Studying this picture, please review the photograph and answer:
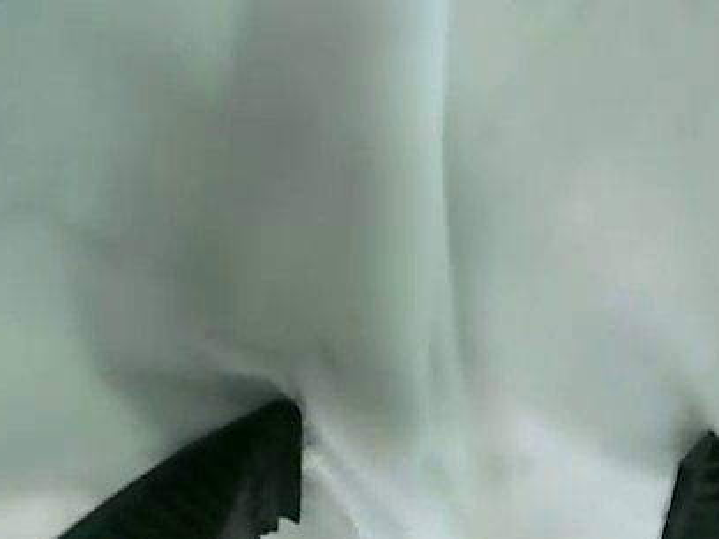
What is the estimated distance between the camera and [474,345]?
0.125m

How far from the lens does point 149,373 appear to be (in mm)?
126

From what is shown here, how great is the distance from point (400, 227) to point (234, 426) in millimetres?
41

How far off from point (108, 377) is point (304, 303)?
3.4 cm

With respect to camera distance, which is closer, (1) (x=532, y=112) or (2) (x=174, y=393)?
(1) (x=532, y=112)

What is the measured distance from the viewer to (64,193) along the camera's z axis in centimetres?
10.9

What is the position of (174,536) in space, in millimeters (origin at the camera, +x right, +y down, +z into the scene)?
(-23, 33, 97)

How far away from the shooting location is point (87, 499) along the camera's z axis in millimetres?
136

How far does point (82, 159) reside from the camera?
107 mm

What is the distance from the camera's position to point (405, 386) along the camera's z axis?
0.126 metres

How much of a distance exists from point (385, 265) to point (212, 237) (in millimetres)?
25

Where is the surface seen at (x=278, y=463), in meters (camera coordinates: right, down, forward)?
(-0.013, 0.031, 0.125)

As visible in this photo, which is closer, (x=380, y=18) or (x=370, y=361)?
(x=380, y=18)

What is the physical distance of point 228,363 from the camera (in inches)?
5.03

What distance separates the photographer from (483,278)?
120mm

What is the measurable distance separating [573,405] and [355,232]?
48 mm

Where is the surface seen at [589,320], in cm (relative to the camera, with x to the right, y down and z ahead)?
(3.5, 0.8, 12.4)

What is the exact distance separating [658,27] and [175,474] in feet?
0.281

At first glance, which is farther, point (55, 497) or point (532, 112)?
point (55, 497)

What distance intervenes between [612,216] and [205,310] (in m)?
0.062

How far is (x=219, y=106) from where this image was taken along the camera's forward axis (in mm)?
105
